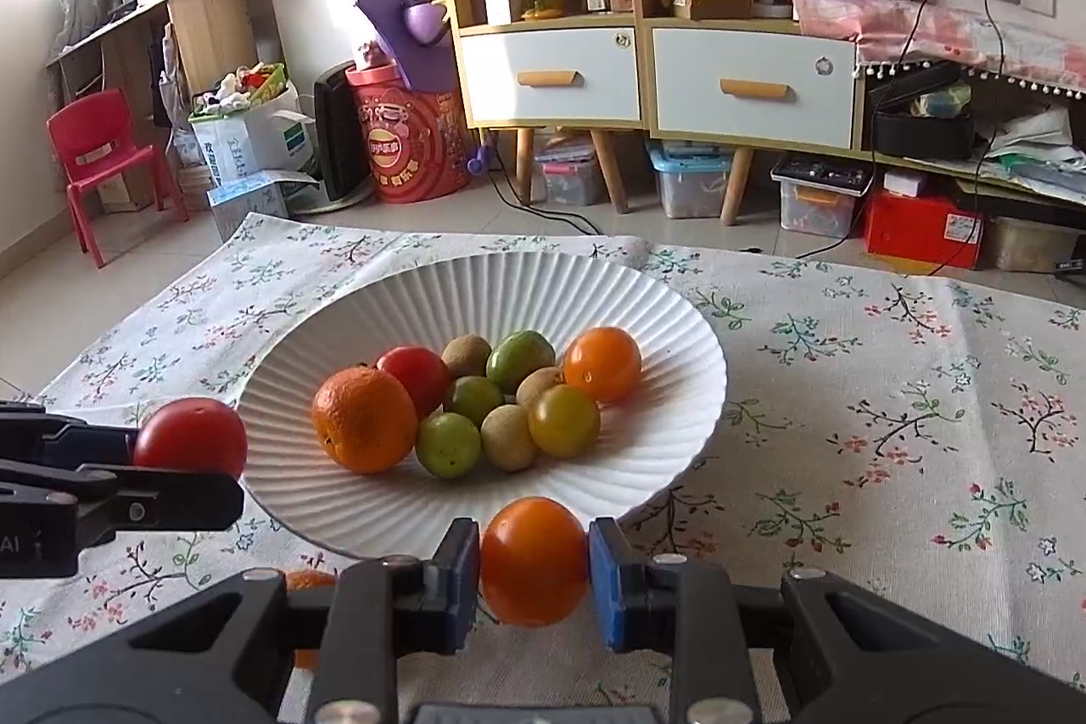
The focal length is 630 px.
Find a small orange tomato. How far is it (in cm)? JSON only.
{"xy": [534, 558], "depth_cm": 12.7}
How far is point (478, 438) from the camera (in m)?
0.25
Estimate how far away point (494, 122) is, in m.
1.22
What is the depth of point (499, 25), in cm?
107.3
